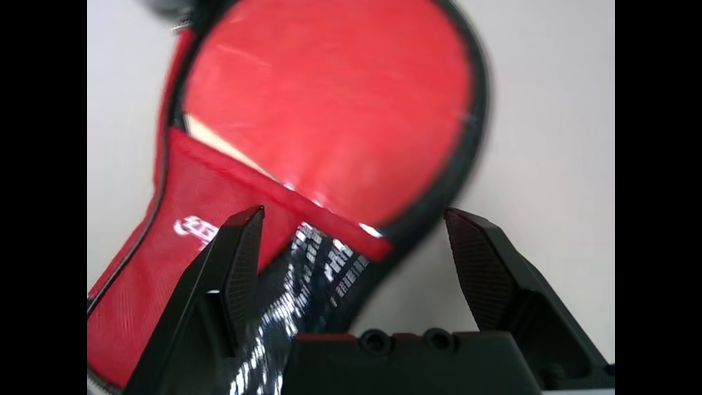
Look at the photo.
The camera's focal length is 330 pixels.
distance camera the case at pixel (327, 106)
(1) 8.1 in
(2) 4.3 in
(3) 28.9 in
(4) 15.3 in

1

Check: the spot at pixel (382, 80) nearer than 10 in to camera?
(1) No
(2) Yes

2

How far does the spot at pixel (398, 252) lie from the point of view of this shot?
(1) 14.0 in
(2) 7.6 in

2

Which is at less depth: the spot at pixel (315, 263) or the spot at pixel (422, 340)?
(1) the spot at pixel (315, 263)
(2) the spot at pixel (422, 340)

2

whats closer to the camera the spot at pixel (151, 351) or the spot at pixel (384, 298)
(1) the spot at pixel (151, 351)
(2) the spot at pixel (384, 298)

1

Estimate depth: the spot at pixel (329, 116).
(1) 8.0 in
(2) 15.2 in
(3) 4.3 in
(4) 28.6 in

1

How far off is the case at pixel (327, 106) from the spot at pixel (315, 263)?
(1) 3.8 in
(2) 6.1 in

1

